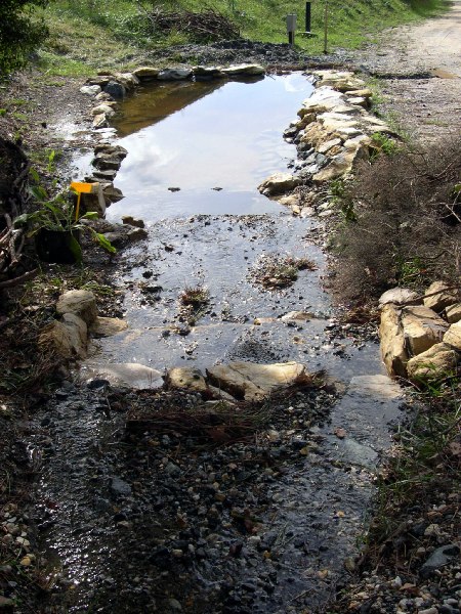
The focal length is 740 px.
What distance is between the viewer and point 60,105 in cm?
1345

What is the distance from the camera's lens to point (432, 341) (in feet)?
17.8

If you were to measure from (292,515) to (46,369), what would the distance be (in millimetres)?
2102

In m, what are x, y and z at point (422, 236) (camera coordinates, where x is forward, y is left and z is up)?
(6.43, -1.67, 0.61)

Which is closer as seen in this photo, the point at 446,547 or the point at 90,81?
the point at 446,547

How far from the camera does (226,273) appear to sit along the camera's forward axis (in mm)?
7680

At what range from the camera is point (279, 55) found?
17.6 metres

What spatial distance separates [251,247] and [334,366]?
285 cm

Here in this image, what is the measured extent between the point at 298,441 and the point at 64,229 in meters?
4.01

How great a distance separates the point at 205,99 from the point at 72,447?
11.3 meters

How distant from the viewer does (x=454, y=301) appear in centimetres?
583

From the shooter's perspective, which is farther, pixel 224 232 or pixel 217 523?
pixel 224 232

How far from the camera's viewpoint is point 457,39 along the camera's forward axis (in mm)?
19703

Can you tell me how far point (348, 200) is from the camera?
7.85 m

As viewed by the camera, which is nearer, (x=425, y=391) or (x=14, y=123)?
(x=425, y=391)

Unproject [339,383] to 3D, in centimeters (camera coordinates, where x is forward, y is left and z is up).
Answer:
(544, -80, -56)

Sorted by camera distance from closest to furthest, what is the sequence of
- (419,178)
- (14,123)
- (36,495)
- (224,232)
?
(36,495) → (419,178) → (224,232) → (14,123)

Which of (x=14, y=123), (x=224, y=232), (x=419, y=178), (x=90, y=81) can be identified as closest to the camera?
(x=419, y=178)

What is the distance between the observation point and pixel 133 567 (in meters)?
3.67

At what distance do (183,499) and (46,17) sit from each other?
1772cm

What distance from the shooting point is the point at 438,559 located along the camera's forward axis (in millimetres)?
3512

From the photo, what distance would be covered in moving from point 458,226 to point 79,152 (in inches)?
259

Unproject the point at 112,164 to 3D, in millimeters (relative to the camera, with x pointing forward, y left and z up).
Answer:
(10555, 1693, 2044)
